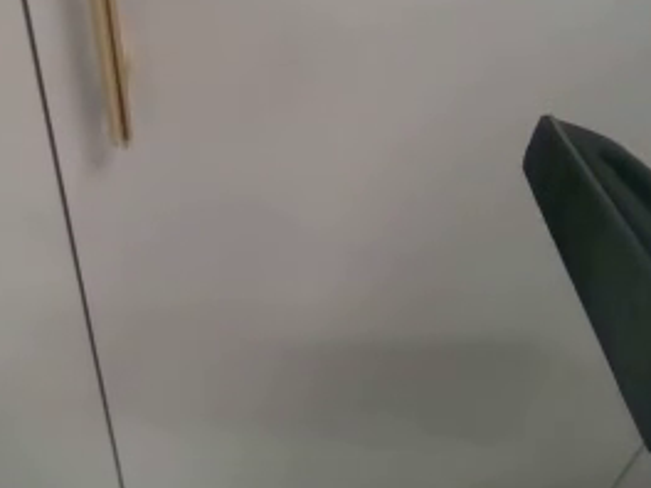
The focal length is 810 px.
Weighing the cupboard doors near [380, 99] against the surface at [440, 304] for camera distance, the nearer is the cupboard doors near [380, 99].
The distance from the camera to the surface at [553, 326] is 55 cm.
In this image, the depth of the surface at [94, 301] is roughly 50 cm.
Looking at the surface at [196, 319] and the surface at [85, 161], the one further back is the surface at [196, 319].
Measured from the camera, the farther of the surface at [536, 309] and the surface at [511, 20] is the surface at [536, 309].
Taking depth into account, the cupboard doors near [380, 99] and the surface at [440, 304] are 18 cm apart.
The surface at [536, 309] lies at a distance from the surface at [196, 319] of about 21 cm.
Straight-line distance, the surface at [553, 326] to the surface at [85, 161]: 32 cm.
